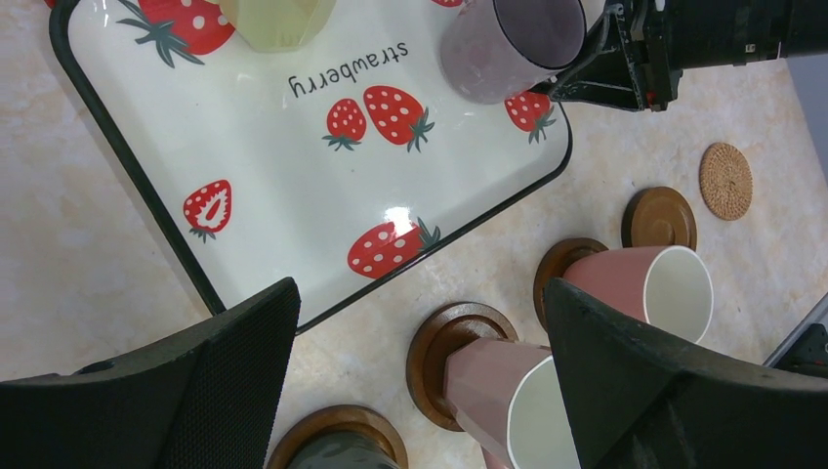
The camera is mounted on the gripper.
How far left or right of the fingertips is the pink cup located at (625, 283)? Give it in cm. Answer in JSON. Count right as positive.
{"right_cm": 16.0}

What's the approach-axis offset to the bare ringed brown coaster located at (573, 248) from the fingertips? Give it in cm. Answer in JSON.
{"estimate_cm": 17.7}

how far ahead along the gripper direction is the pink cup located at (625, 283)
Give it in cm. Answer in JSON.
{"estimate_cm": 10.1}

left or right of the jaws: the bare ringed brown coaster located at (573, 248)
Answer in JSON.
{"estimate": "right"}

